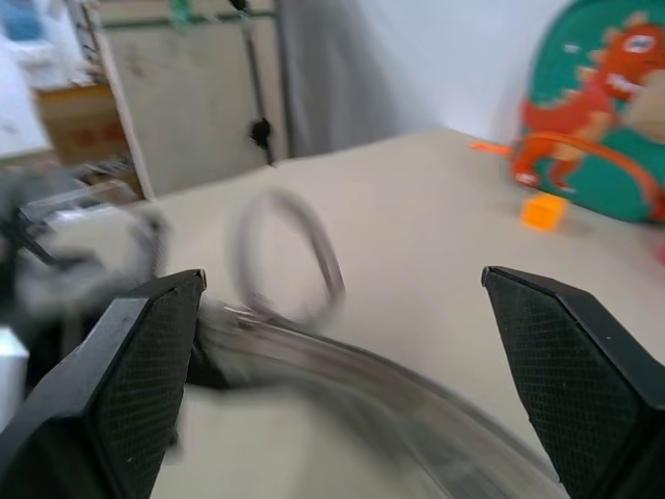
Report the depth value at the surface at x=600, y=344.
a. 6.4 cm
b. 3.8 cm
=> a
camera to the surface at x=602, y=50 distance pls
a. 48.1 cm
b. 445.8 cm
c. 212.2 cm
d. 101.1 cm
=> a
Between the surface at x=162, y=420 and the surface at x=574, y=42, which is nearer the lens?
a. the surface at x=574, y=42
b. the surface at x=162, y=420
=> b
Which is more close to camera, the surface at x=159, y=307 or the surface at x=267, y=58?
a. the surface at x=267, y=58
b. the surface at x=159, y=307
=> b
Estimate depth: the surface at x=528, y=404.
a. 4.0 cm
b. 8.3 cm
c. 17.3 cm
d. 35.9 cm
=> b
